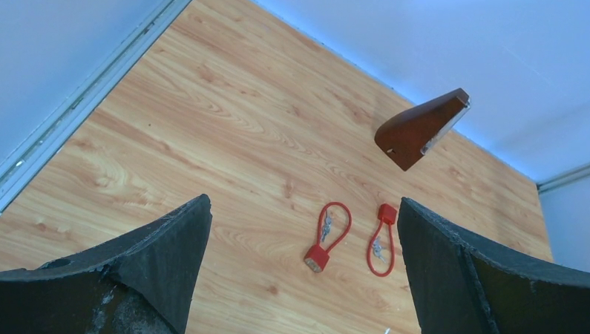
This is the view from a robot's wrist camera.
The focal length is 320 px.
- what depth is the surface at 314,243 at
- 54.3 centimeters
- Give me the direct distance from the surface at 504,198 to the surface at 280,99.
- 68.6 centimeters
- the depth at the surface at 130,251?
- 8.5 centimeters
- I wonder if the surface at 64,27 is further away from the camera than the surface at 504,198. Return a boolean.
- False
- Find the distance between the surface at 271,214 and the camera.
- 53.3 centimeters
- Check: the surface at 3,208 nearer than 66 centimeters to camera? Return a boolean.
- True
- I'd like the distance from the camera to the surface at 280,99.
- 65.8 centimeters
